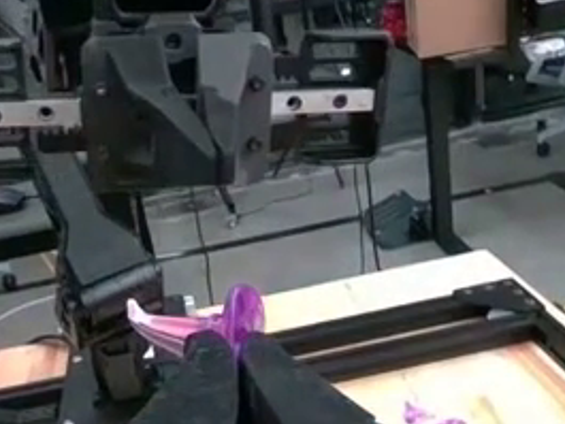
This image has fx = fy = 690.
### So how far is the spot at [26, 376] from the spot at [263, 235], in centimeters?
roughly 234.1 centimeters

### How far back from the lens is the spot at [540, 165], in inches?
roughly 133.2 inches

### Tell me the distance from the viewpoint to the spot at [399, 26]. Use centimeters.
roughly 262.0 centimeters

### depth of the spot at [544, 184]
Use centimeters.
roughly 317.0 centimeters

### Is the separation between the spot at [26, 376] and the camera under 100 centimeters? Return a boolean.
true

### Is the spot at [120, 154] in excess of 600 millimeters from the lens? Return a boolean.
false

